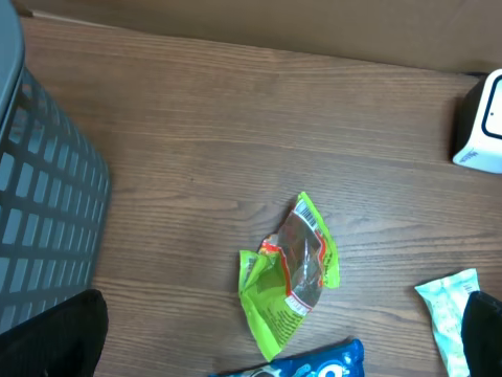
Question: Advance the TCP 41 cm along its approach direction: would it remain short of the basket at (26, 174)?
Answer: No.

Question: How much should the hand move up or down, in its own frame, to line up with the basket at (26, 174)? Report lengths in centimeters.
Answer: down 3.5

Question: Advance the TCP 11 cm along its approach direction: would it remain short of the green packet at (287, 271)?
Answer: Yes.

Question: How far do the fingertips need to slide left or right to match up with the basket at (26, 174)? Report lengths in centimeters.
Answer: left 20.3

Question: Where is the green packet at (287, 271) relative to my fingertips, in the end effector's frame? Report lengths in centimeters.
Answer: right 0.7 / down 19.5 / forward 25.2

